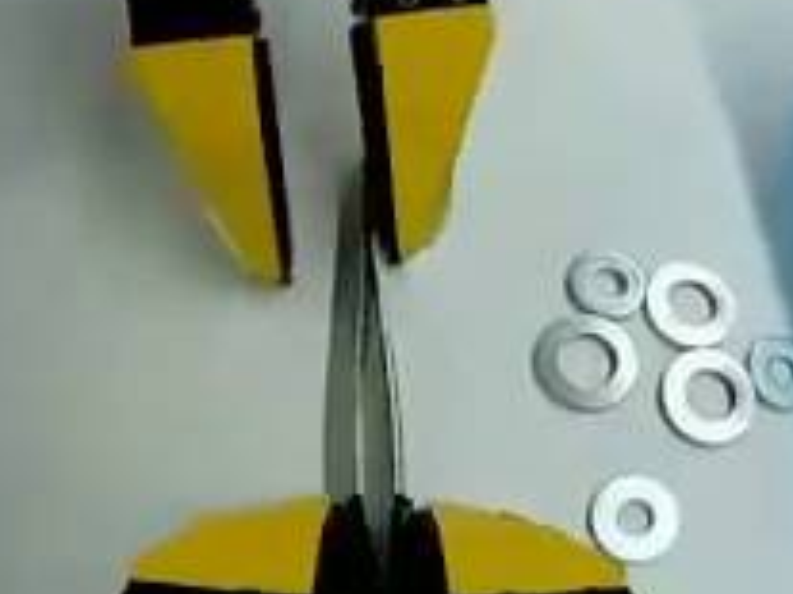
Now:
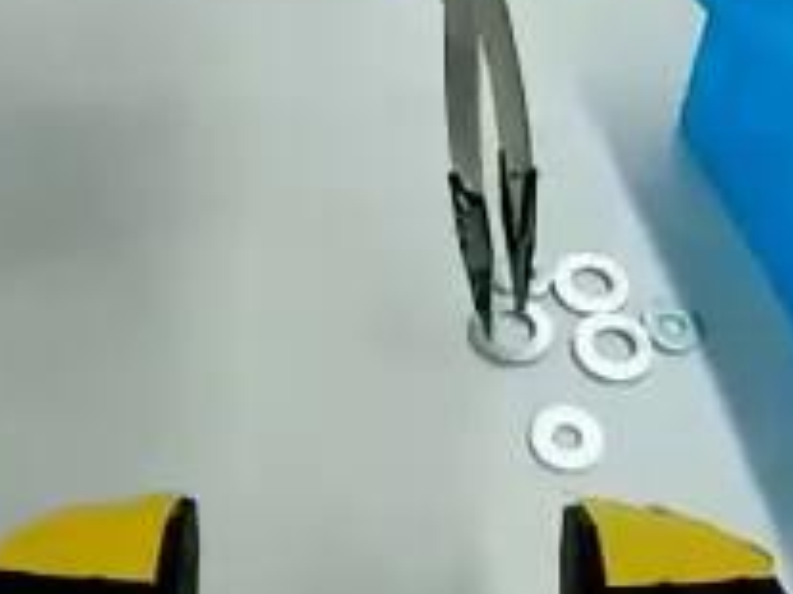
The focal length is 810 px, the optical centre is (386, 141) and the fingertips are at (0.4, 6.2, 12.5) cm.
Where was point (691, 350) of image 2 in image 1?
out of view
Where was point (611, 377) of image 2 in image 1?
[700, 438]
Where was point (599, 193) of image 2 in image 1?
[714, 185]
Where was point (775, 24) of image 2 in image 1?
out of view
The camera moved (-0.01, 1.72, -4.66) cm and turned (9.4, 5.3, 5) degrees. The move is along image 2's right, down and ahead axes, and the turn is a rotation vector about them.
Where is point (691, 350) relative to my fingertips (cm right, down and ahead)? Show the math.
Match in image 1: out of view, so can't triangulate
Estimated depth ≈ 18.1 cm
Right of the camera ≈ 7.3 cm
Down from the camera ≈ 5.0 cm
From the fingertips = (right, down, depth) - fingertips = (7.3, 5.0, 18.1) - (0.4, 6.2, 12.5) = (6.9, -1.2, 5.6) cm
Between the fingers? no
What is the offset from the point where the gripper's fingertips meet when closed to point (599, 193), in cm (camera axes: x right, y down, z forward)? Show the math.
Match in image 1: (714, 185)
Lens distortion: significant, but it mostly cancels in the depth
With the camera's turn undone = (714, 185) rotated by (-9.4, -5.3, -5) degrees = (643, 291)
Parallax in y = 291 - 193 = 98 px
Pixels from centre = 291 - 141 = 150 px
Depth = (focal length * move down - pixels from centre * move ahead) / parallax = (810 * 1.72 - 150 * (-4.66)) / 98 = (1393.2 - (-699)) / 98 = 2092.2 / 98 = 21.3 cm
Right of the camera = (x - centre x) * depth / focal length = (599 - 386) * 21.3 / 810 = 5.6 cm
Down from the camera = (y - centre y) * depth / focal length = (193 - 141) * 21.3 / 810 = 1.4 cm
From the fingertips = (right, down, depth) - fingertips = (5.6, 1.4, 21.3) - (0.4, 6.2, 12.5) = (5.2, -4.8, 8.8) cm
Between the fingers? no
